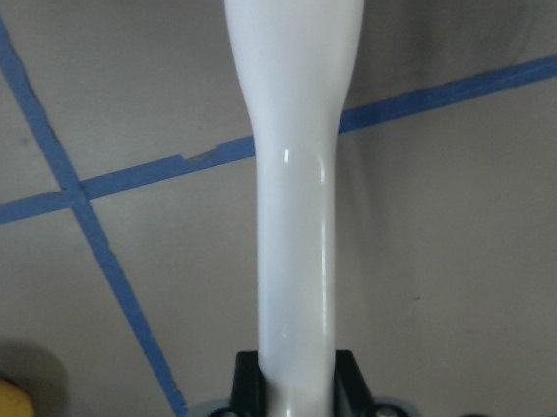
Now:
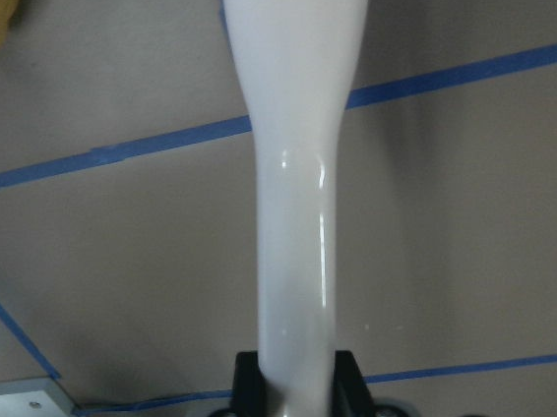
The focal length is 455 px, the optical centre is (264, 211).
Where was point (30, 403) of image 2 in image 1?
out of view
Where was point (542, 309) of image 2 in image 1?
out of view
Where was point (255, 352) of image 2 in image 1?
on the gripper
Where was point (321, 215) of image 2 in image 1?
moved
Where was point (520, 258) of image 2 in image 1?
out of view
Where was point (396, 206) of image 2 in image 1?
out of view
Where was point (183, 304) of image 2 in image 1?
out of view
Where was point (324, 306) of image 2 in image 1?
moved
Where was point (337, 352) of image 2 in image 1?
on the gripper
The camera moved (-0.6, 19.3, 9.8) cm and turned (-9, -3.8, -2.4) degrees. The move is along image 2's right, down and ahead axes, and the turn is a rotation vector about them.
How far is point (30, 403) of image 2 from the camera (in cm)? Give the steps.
In image 1: out of view, so can't triangulate
Depth ≈ 40.6 cm
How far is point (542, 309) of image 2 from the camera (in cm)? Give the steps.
In image 1: out of view, so can't triangulate
Depth ≈ 32.6 cm
